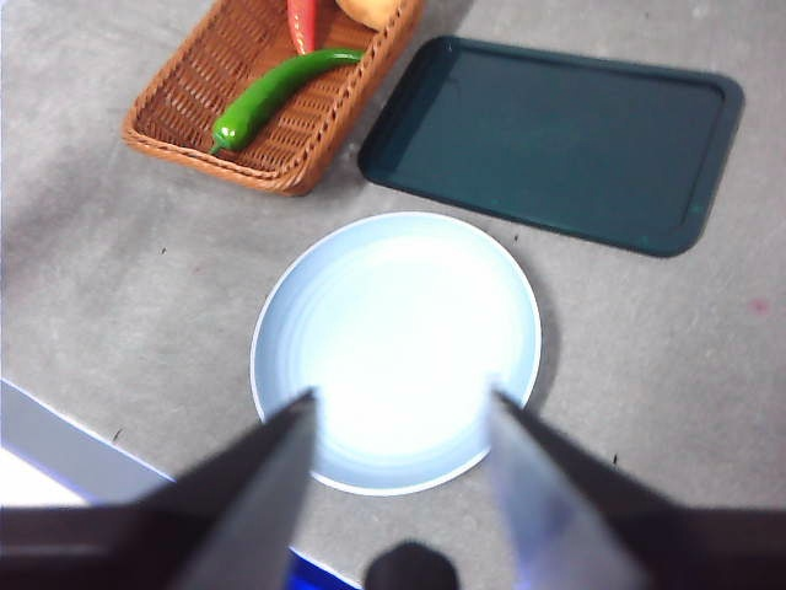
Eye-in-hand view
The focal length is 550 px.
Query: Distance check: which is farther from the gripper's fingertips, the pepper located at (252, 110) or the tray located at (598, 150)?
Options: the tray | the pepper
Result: the pepper
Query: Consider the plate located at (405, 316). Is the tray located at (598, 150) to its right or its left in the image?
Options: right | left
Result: right
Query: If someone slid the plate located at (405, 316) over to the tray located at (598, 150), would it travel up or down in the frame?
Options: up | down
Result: up
